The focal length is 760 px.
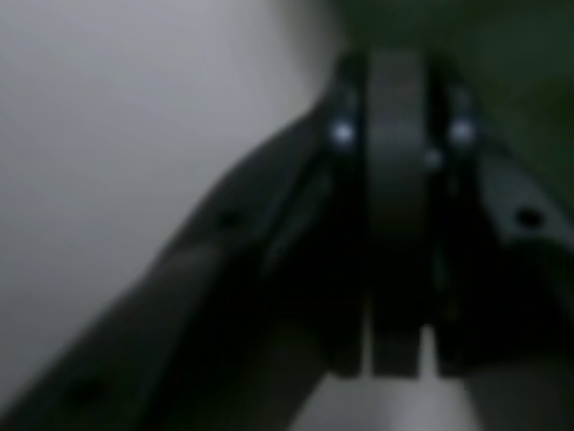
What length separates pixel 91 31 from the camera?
220 mm

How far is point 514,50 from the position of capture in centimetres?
16.1

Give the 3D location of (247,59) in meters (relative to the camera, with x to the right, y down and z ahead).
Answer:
(-0.010, -0.041, 0.197)

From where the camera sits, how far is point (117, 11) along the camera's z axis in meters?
0.213

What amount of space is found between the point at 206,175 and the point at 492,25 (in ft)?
0.297

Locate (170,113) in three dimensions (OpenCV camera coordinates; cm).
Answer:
(-3.1, -2.9, 21.5)

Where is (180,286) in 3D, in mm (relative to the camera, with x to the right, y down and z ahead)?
(-10, 7, 78)

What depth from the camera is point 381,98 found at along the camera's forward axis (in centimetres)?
10.0

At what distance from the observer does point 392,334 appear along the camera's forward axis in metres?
0.105

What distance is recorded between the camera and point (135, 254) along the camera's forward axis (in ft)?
0.778

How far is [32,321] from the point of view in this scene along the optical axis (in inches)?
10.60

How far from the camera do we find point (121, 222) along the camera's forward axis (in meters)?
0.236

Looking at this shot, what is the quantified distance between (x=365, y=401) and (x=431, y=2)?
0.111 metres

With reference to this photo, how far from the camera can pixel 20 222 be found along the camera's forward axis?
257mm
